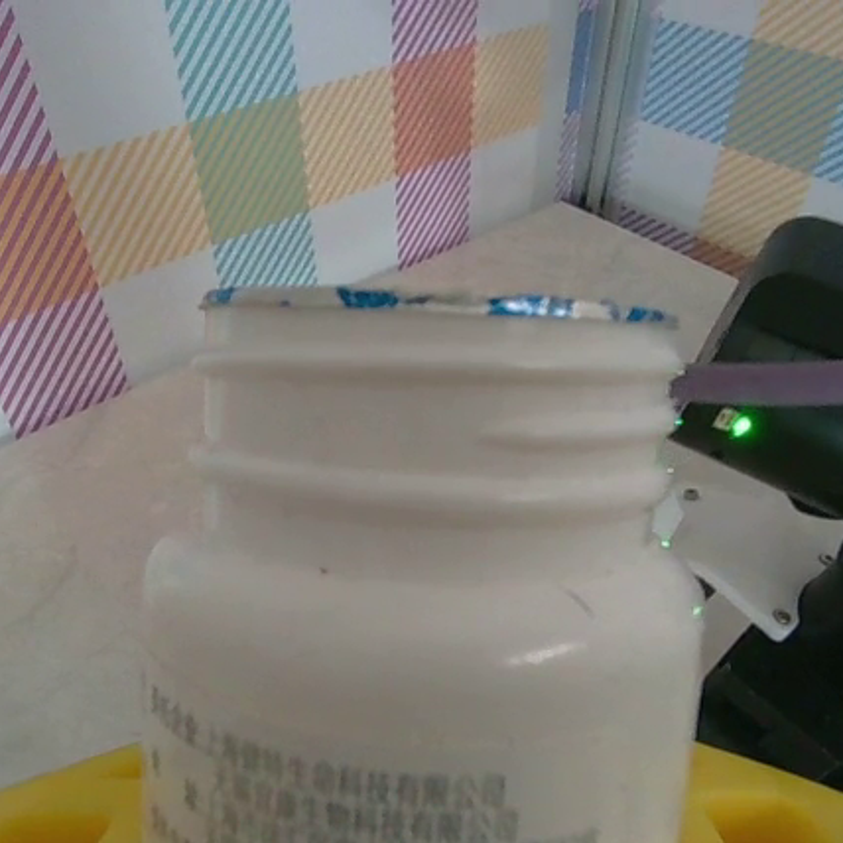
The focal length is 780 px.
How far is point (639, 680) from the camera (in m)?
0.051
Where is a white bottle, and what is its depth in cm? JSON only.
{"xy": [418, 672], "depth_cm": 4.7}
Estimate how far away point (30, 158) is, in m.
0.454
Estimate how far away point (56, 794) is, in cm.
7.0
